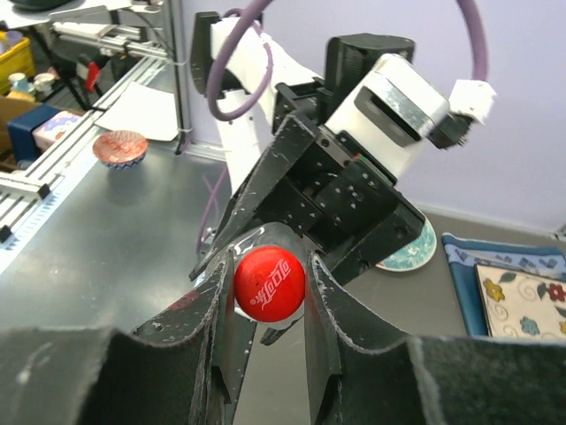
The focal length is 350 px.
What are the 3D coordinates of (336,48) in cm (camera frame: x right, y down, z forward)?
(4.2, -13.0, 26.9)

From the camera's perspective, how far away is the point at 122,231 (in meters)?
0.706

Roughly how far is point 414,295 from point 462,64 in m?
0.458

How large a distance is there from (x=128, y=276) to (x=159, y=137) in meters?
0.399

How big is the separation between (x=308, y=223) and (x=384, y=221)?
0.202 feet

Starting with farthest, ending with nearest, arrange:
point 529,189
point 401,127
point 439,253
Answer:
point 529,189 > point 439,253 > point 401,127

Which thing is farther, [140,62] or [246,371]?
[140,62]

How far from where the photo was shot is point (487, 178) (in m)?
0.827

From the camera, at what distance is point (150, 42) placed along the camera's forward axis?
1.199 m

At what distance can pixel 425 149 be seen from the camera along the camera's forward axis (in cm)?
80.2

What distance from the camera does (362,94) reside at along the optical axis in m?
0.191

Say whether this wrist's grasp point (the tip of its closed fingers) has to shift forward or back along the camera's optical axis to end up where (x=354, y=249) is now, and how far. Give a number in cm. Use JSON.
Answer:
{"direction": "forward", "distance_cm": 7.0}

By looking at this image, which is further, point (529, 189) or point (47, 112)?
point (47, 112)

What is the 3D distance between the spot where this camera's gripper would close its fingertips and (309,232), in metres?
0.122

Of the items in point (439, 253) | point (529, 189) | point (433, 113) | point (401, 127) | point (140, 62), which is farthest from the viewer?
point (140, 62)

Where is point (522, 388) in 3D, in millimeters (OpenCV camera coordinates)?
(22, 16, 31)

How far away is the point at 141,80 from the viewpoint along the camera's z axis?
107.7cm

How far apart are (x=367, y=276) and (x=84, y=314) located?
52.6 centimetres

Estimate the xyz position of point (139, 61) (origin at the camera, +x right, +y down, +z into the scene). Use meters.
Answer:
(-0.485, -0.519, 1.161)

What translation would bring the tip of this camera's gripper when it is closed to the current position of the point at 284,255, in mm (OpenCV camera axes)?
(4, -4, -9)

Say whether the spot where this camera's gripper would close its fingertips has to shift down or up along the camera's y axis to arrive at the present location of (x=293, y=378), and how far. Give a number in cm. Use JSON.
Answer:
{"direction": "down", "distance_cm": 24.5}

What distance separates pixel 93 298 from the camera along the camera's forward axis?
1.985 feet

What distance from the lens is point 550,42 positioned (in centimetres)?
60.5

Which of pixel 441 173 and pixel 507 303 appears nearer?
pixel 507 303

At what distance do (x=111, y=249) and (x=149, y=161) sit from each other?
10.35 inches

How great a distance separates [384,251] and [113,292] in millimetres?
557

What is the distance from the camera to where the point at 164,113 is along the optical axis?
947 mm
